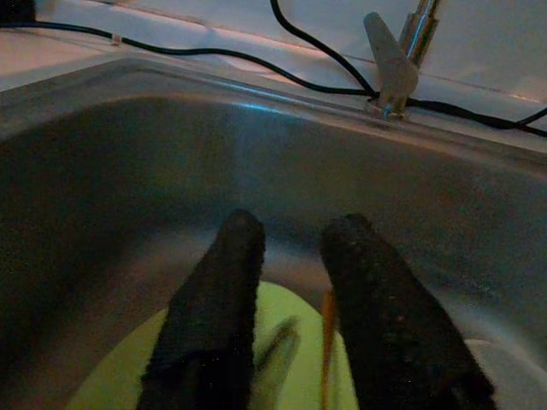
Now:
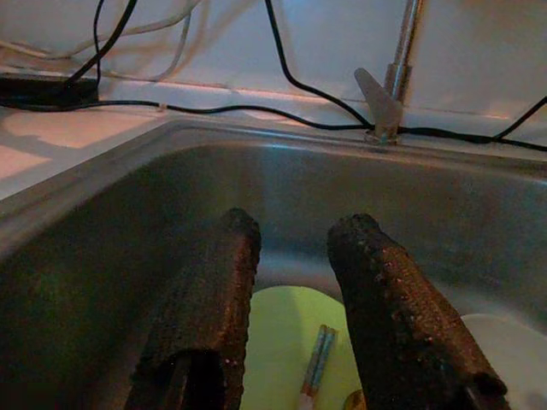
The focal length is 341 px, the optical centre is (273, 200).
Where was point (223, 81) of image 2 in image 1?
[198, 14]
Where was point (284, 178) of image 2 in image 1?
[261, 148]
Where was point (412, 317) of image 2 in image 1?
on the gripper
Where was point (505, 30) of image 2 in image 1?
out of view
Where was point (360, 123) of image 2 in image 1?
[361, 88]
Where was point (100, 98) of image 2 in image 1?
[38, 18]
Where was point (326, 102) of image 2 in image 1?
[324, 57]
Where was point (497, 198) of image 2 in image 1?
[514, 199]
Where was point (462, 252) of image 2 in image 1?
[460, 255]
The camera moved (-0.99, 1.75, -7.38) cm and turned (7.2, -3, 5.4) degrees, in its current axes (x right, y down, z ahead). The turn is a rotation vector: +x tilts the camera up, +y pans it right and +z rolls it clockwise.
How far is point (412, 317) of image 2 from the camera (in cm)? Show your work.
Same point in image 1: it moves with the camera, so can't triangulate
Depth by eye: about 6.1 cm
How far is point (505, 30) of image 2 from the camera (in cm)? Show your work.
Same point in image 1: out of view, so can't triangulate
Depth by eye: about 39.1 cm
